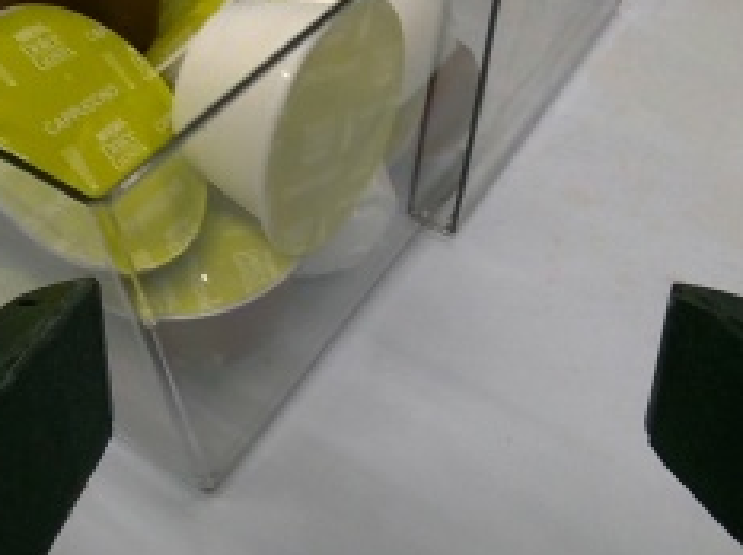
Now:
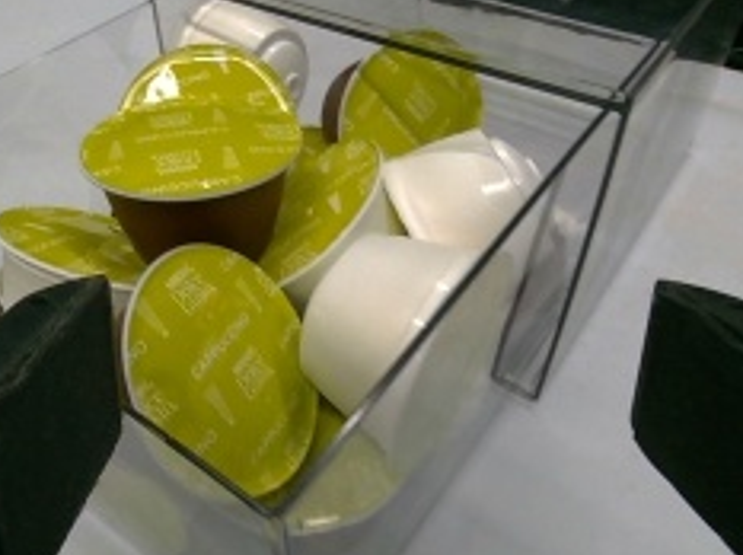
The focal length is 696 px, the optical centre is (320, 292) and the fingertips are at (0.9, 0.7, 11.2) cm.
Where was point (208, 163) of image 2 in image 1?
out of view
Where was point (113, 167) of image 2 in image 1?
out of view
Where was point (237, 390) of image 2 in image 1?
[102, 157]
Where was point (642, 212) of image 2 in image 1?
[566, 61]
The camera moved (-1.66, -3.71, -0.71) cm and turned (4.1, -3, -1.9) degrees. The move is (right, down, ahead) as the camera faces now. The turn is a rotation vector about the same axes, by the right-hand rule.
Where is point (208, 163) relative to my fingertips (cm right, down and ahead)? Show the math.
In image 1: out of view, so can't triangulate
Estimated depth ≈ 15.6 cm
Right of the camera = (x - centre x) * depth / focal length = (208 - 320) * 15.6 / 696 = -2.5 cm
Down from the camera = (y - centre y) * depth / focal length = (163 - 292) * 15.6 / 696 = -2.9 cm
Offset = (right, down, depth) - fingertips = (-2.5, -2.9, 15.6) - (0.9, 0.7, 11.2) = (-3.4, -3.6, 4.4) cm
Would the fingertips close on that exact spot? no
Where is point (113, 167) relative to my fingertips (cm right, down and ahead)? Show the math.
In image 1: out of view, so can't triangulate
Estimated depth ≈ 15.7 cm
Right of the camera = (x - centre x) * depth / focal length = (113 - 320) * 15.7 / 696 = -4.7 cm
Down from the camera = (y - centre y) * depth / focal length = (167 - 292) * 15.7 / 696 = -2.8 cm
Offset = (right, down, depth) - fingertips = (-4.7, -2.8, 15.7) - (0.9, 0.7, 11.2) = (-5.6, -3.5, 4.5) cm
Would the fingertips close on that exact spot? no
